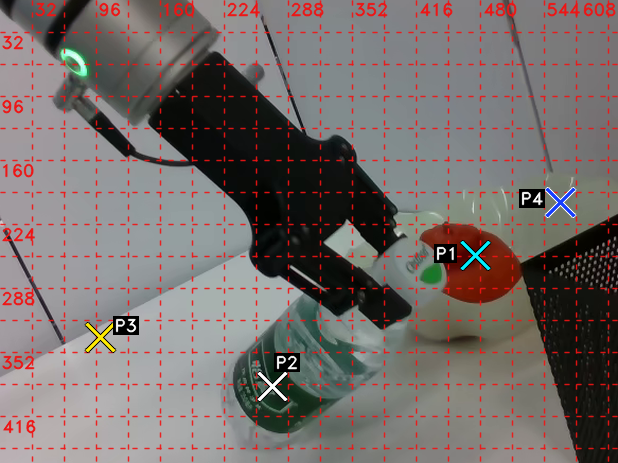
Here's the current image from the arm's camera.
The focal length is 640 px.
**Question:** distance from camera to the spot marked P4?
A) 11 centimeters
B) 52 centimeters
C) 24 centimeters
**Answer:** B

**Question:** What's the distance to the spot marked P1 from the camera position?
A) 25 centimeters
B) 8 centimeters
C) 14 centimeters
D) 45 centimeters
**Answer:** D

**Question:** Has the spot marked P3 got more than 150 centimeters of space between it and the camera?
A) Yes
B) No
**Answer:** B

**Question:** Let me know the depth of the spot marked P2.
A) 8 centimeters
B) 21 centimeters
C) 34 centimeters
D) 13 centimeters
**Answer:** C

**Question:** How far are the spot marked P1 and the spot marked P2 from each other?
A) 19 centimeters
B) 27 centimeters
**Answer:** A

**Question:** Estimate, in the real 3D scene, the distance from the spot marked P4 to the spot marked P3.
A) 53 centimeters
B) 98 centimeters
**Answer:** A

